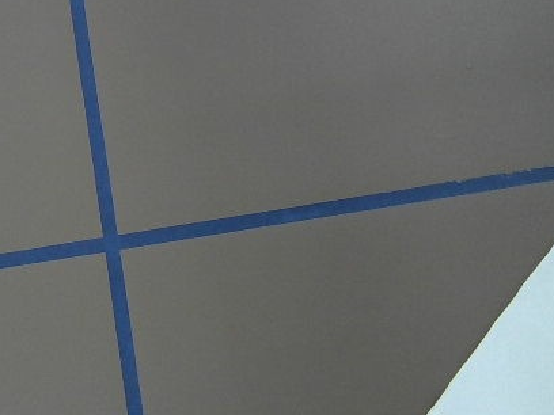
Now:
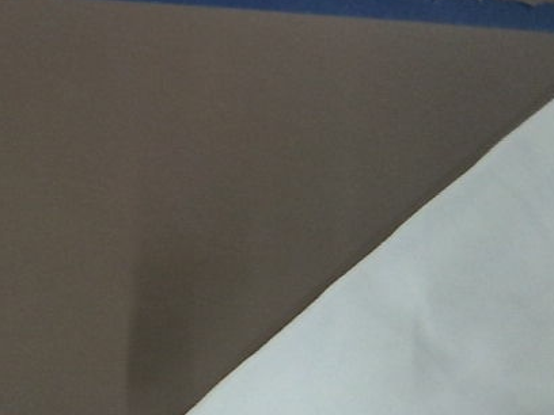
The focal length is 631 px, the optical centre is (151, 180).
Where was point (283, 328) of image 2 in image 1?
[477, 344]
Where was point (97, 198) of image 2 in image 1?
[375, 299]
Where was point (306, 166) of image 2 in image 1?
[467, 266]
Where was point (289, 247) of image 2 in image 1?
[470, 305]
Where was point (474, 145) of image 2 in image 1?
[547, 240]
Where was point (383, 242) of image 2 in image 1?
[515, 294]
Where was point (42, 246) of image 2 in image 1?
[356, 325]
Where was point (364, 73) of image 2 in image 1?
[484, 217]
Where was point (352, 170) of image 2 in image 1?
[490, 263]
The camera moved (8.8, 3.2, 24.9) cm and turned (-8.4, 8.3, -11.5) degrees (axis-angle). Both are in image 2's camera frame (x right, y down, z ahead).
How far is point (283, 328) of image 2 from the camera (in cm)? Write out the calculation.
Same point in image 1: (477, 344)
Lens distortion: small
Without the rotation = (477, 344) rotated by (8.4, -8.3, 11.5) degrees = (335, 289)
Parallax in x = 335 − 283 = 52 px
Pixels from centre = 335 − 151 = 184 px
Depth = (focal length × move right − pixels from centre × move ahead) ÷ parallax = (631 × 8.8 − 184 × 24.9) ÷ 52 = (5552.8 − 4581.6) ÷ 52 = 971.2 ÷ 52 = 18.7 cm
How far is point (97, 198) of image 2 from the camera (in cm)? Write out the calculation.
Same point in image 1: (375, 299)
Lens distortion: small
Without the rotation = (375, 299) rotated by (8.4, -8.3, 11.5) degrees = (256, 234)
Parallax in x = 256 − 97 = 159 px
Pixels from centre = 256 − 151 = 105 px
Depth = (focal length × move right − pixels from centre × move ahead) ÷ parallax = (631 × 8.8 − 105 × 24.9) ÷ 159 = (5552.8 − 2614.5) ÷ 159 = 2938.3 ÷ 159 = 18.5 cm
